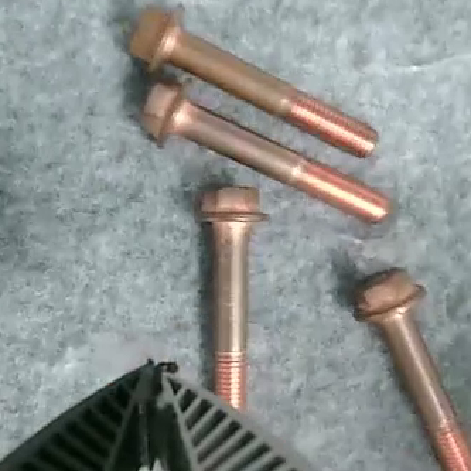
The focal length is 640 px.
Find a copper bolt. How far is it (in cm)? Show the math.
Pixel: (159, 41)
Endpoints: (136, 27), (367, 124)
Size in pixels = √((367 − 136)² + (124 − 27)²) = 251 px
Real size ≈ 7.1 cm
Distance = focal length × real size / size in pixels = 640 × 7.1 / 251 = 18.1 cm
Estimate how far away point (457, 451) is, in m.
0.182
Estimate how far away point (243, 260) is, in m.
0.178
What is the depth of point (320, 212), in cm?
18.8
